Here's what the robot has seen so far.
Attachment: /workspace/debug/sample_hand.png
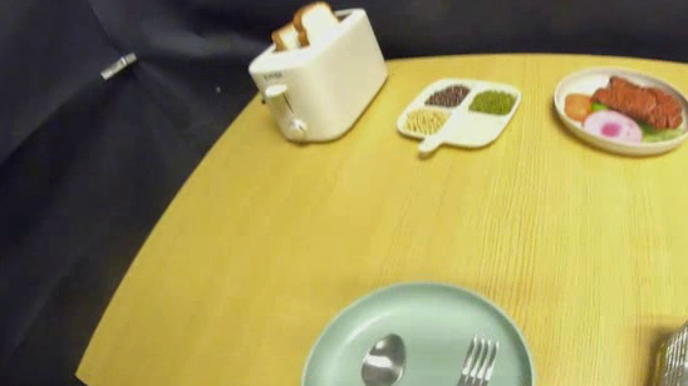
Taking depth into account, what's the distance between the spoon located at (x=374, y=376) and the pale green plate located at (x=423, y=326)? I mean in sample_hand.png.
around 69 millimetres
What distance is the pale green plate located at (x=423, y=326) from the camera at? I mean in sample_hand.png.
around 348 millimetres
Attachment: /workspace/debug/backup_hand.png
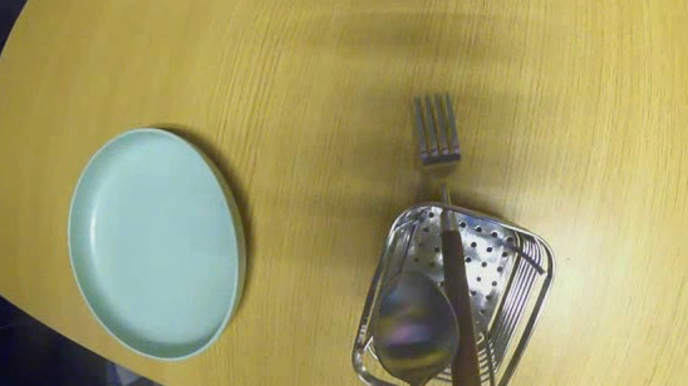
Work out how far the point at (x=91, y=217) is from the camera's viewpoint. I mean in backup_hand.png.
around 344 millimetres
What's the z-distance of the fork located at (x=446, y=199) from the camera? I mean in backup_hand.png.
around 250 millimetres
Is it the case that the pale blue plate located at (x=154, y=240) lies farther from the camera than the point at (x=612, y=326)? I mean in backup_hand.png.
yes
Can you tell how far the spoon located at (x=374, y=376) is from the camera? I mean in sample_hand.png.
around 325 millimetres
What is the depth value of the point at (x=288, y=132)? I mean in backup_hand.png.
around 299 millimetres
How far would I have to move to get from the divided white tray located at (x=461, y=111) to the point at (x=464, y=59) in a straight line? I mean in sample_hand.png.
around 274 millimetres
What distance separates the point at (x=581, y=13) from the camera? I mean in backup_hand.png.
around 238 millimetres
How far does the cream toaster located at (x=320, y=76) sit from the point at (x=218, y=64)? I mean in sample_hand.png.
around 562 millimetres
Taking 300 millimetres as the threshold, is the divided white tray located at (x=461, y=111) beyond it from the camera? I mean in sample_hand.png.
yes
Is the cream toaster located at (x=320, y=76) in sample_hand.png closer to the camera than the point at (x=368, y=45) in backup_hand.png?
no
